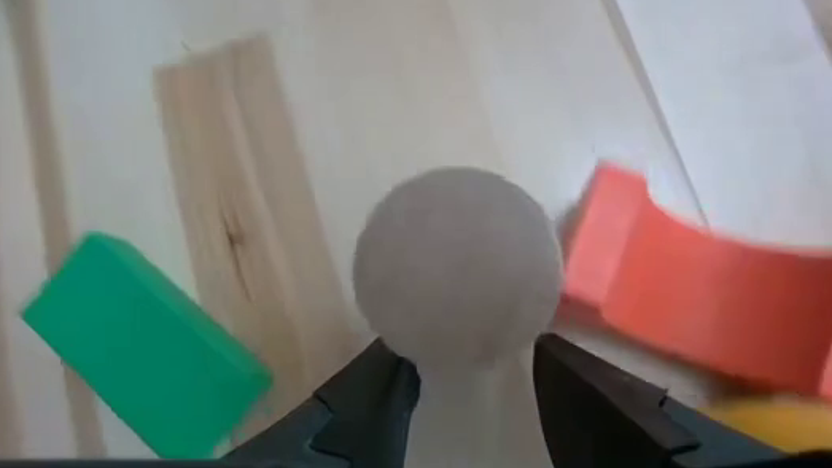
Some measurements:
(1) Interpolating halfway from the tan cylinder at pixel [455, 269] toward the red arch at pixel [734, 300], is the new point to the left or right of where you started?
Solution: right
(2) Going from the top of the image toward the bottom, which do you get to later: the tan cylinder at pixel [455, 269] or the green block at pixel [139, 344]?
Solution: the green block
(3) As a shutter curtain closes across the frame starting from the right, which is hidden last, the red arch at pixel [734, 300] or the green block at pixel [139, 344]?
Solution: the green block
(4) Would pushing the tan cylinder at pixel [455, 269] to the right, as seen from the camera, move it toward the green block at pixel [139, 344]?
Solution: no
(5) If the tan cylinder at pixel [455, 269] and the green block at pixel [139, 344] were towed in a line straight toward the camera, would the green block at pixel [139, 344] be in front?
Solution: no
